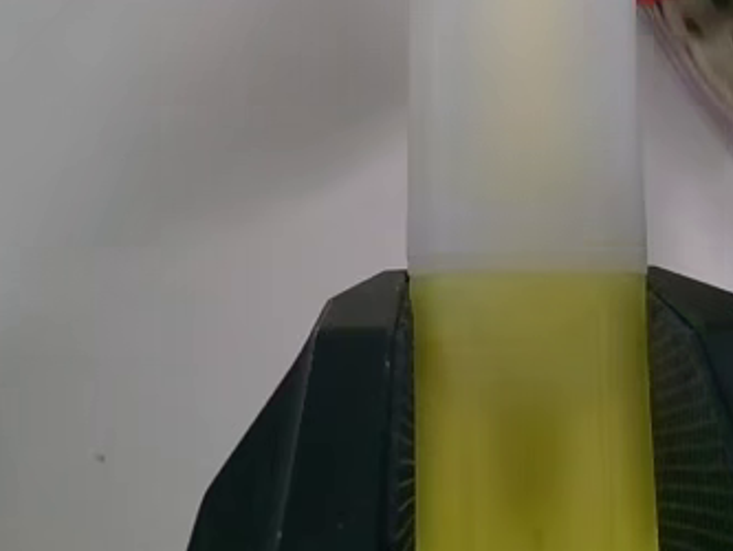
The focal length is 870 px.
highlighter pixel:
520,14
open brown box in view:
No.
